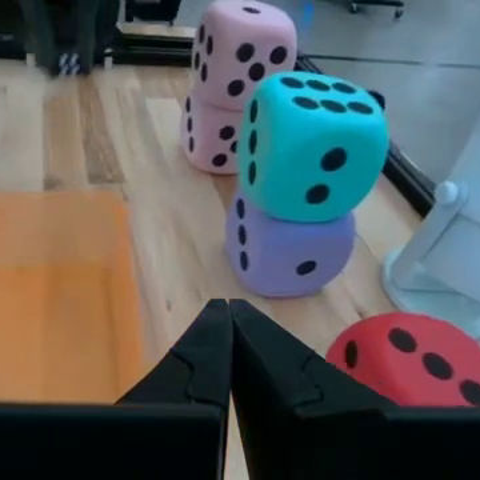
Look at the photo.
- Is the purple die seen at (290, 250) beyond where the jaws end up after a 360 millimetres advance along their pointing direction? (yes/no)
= No
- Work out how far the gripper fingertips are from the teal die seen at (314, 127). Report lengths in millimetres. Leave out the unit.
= 187
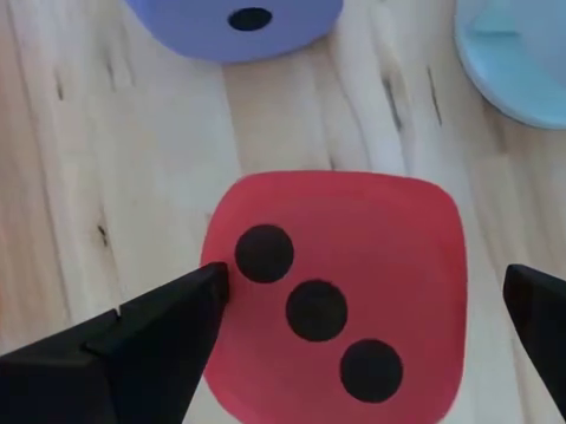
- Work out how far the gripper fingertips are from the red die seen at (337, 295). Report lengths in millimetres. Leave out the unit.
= 10
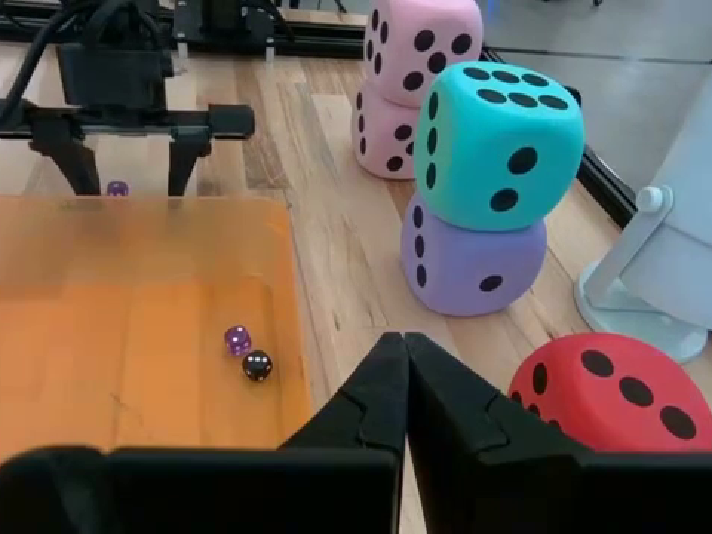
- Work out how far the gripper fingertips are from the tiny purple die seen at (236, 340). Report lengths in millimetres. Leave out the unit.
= 221
